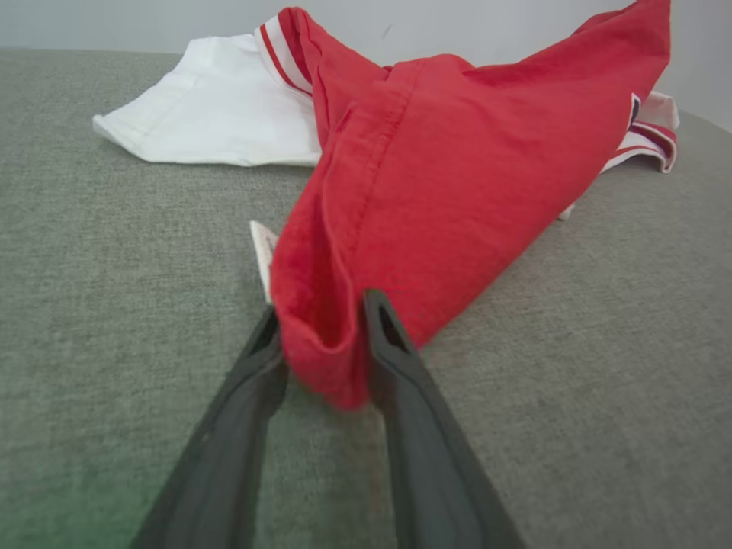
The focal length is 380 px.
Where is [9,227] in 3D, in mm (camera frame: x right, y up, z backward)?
(-110, 14, -99)

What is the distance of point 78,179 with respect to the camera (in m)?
0.119

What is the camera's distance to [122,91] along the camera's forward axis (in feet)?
0.557

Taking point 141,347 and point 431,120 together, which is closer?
point 141,347

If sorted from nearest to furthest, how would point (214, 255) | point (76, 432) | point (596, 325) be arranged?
point (76, 432)
point (214, 255)
point (596, 325)

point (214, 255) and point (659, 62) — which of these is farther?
point (659, 62)

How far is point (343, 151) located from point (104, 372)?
0.104m

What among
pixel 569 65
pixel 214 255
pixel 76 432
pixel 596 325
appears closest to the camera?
pixel 76 432

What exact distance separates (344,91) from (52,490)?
0.174m

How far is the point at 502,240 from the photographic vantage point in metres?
0.141

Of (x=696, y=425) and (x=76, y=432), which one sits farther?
(x=696, y=425)

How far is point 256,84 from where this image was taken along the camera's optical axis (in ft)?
0.633

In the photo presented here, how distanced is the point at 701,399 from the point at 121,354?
18.0cm

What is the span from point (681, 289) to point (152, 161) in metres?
0.224

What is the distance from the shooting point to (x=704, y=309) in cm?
16.4

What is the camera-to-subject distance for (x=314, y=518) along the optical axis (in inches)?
3.11

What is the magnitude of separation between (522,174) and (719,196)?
19.6 centimetres

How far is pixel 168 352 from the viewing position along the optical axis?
3.53 inches

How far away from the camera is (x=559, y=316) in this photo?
137mm

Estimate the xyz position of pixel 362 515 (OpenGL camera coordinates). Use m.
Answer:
(-0.001, -0.053, -0.082)

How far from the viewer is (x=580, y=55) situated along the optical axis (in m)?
0.242

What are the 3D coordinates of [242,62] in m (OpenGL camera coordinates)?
(-0.070, 0.121, -0.199)

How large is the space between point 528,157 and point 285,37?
5.51 inches
